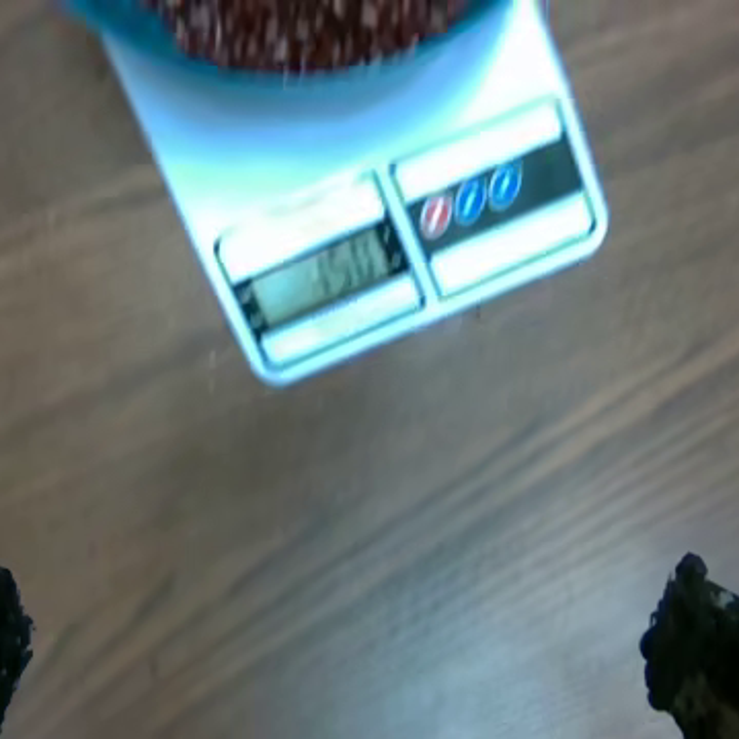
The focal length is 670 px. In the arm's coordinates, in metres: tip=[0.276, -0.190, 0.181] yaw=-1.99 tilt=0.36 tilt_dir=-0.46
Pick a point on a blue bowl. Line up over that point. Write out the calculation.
Blue bowl: at (136, 31)
Going straight down, the gripper lands at: (342, 408)
Error right in the image ≈ -0.063 m
Error up in the image ≈ 0.123 m
Image right, in the arm's axes = (cos(yaw), sin(yaw)) = (cos(-1.99), sin(-1.99)) = (-0.407, -0.913)
Image up, in the arm's axes = (-sin(yaw), cos(yaw)) = (0.913, -0.407)
Move = error right * image right + error up * image up = -0.063 * (-0.407, -0.913) + 0.123 * (0.913, -0.407) = (0.138, 0.007) m
Goal = tip + move = (0.276, -0.190) + (0.138, 0.007) = (0.414, -0.183) m
Distance to move = sqrt(0.138^2 + 0.007^2) = 0.138 m
Lined up to begin with (within 0.02 m)? 0.138 >= 0.02, so no
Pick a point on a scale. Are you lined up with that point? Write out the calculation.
Scale: at (382, 187)
Going straight down, the gripper lands at: (342, 408)
Error right in the image ≈ 0.015 m
Error up in the image ≈ 0.089 m
Image right, in the arm's axes = (cos(yaw), sin(yaw)) = (cos(-1.99), sin(-1.99)) = (-0.407, -0.913)
Image up, in the arm's axes = (-sin(yaw), cos(yaw)) = (0.913, -0.407)
Move = error right * image right + error up * image up = 0.015 * (-0.407, -0.913) + 0.089 * (0.913, -0.407) = (0.075, -0.050) m
Goal = tip + move = (0.276, -0.190) + (0.075, -0.050) = (0.351, -0.240) m
Distance to move = sqrt(0.075^2 + (-0.050)^2) = 0.090 m
Lined up (within 0.02 m)? 0.090 >= 0.02, so no
